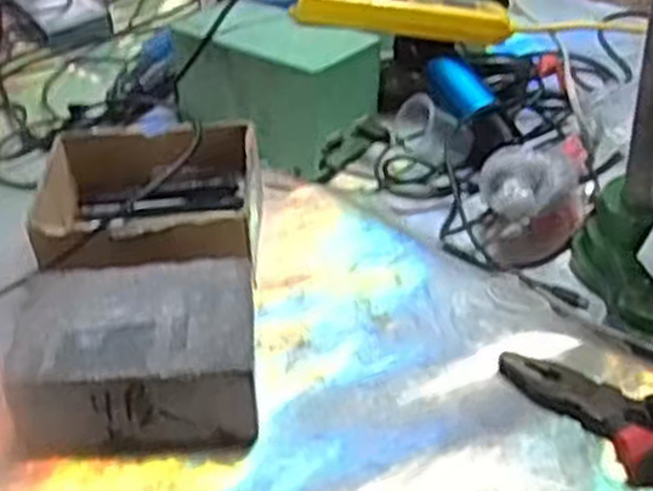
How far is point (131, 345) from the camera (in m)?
0.557
